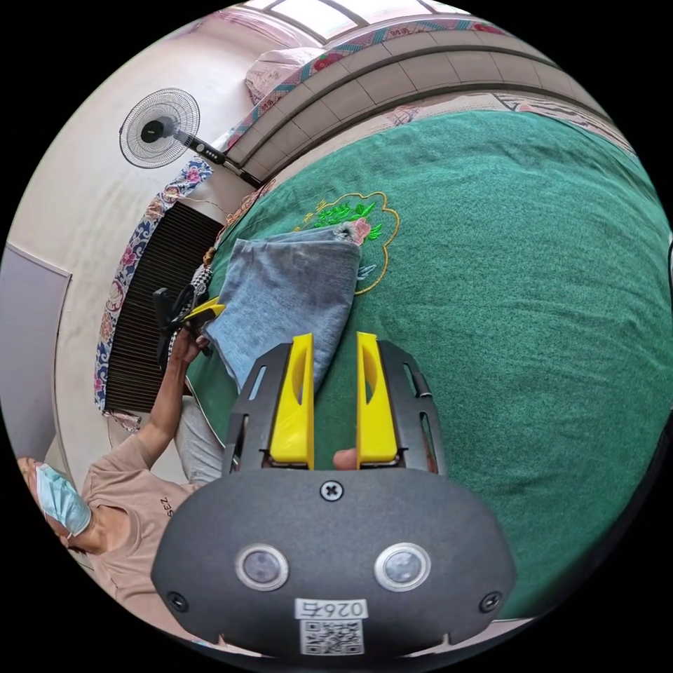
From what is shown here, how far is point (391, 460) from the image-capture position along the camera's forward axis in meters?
0.060

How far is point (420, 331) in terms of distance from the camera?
0.177m

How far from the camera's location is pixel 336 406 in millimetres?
218

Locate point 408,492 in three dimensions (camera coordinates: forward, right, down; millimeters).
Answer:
(42, 19, 41)

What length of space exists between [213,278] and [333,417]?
2.805 feet

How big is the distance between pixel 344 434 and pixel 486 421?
5.55 inches

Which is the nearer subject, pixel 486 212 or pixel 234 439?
pixel 234 439

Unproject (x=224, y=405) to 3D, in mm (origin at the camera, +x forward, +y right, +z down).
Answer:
(376, -248, 138)

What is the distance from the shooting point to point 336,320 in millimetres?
228

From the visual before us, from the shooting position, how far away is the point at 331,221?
313 millimetres

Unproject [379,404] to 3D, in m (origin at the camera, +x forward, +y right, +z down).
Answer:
(0.076, 0.017, 0.025)

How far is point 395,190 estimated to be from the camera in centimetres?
23.7

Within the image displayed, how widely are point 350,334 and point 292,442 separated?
17.6cm

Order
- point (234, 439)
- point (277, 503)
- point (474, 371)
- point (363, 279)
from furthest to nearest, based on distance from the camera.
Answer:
1. point (363, 279)
2. point (474, 371)
3. point (234, 439)
4. point (277, 503)

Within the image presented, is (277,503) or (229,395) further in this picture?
(229,395)

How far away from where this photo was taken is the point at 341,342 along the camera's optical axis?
237 mm

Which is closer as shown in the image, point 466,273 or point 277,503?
point 277,503

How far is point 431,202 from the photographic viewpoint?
0.631ft

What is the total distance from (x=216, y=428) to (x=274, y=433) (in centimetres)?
44.7

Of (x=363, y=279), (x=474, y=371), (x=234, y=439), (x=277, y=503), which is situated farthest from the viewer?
(x=363, y=279)

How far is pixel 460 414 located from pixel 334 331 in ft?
0.513

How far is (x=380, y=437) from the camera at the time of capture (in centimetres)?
6.5

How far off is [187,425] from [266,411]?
0.620 meters
